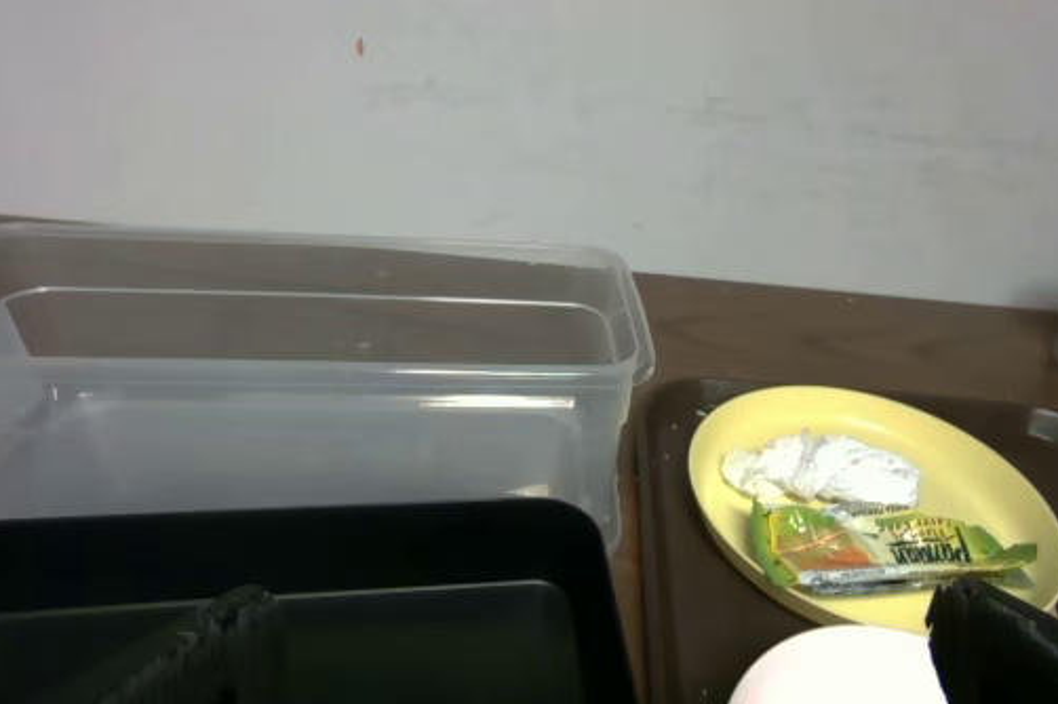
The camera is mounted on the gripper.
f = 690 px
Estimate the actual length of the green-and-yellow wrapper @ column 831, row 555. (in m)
0.131

